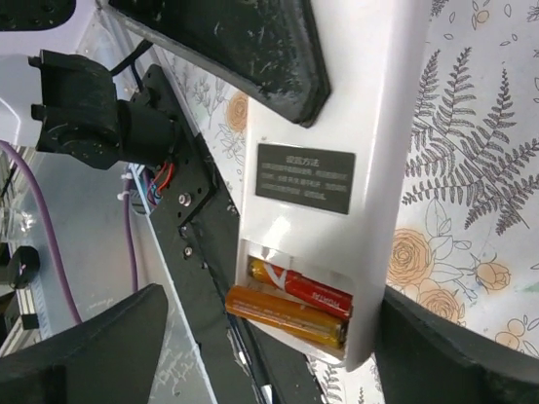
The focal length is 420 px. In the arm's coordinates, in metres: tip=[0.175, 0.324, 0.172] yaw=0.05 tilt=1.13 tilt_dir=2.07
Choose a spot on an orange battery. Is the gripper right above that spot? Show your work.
Orange battery: at (296, 318)
Going straight down, the gripper lands at: (265, 290)
Offset right in the image: about 0.018 m
Offset up in the image: about -0.008 m
Image right, in the arm's axes = (cos(yaw), sin(yaw)) = (cos(0.05), sin(0.05)) = (0.999, 0.050)
Image up, in the arm's axes = (-sin(yaw), cos(yaw)) = (-0.050, 0.999)
Move = offset right * image right + offset up * image up = 0.018 * (0.999, 0.050) + (-0.008) * (-0.050, 0.999) = (0.018, -0.007) m
Target = tip + move = (0.175, 0.324) + (0.018, -0.007) = (0.193, 0.317) m
Length of the move = sqrt(0.018^2 + (-0.007)^2) = 0.019 m
Lined up (within 0.02 m)? 0.019 < 0.02, so yes
